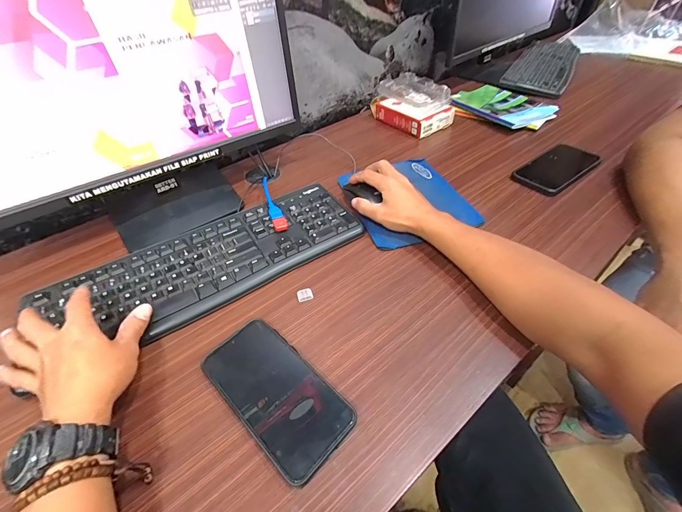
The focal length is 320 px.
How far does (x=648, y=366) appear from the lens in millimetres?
260

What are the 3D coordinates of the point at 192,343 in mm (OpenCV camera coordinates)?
(-171, 101, 372)

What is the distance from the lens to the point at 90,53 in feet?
1.255

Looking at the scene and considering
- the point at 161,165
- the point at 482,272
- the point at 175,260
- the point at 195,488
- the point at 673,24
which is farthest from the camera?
the point at 673,24

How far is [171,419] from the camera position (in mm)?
313

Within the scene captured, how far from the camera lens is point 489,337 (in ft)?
1.183

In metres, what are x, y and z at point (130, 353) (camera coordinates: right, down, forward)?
(-0.209, 0.097, 0.320)

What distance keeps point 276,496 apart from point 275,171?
516mm

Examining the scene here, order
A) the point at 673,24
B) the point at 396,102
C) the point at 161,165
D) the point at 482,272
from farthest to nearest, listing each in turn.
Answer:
the point at 673,24, the point at 396,102, the point at 161,165, the point at 482,272

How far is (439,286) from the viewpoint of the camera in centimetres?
41.0

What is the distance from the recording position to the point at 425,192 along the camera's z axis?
585 mm

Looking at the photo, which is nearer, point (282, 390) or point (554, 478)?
point (282, 390)

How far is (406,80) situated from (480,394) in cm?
68.4

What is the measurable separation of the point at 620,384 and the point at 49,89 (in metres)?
0.659

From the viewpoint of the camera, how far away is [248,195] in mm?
579

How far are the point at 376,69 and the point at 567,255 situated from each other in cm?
60.6

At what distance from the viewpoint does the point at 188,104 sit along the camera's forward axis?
1.543 feet

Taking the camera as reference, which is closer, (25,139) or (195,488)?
(195,488)

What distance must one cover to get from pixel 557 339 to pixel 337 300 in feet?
0.773

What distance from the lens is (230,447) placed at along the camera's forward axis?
0.967 feet

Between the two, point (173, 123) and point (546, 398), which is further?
point (546, 398)

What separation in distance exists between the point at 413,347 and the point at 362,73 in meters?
0.692

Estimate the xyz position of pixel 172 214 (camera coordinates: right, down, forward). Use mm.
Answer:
(-276, -68, 528)
